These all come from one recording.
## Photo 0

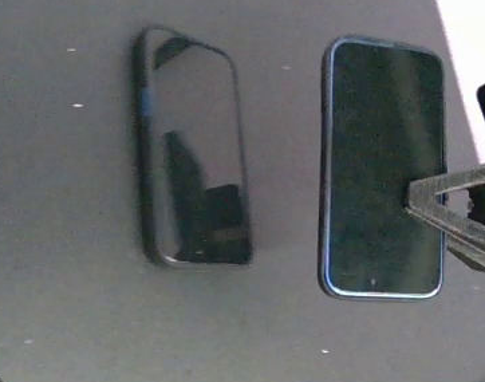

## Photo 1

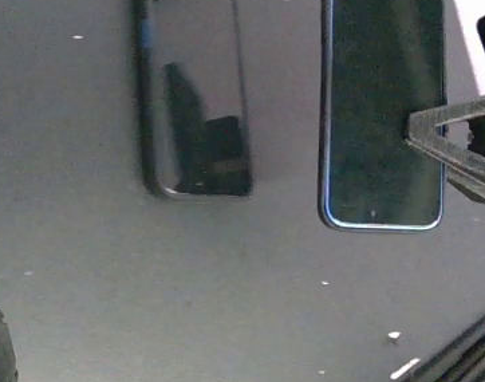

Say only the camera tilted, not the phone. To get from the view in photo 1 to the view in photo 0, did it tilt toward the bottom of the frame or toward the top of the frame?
Toward the top of the frame
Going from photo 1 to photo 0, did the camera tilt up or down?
Up
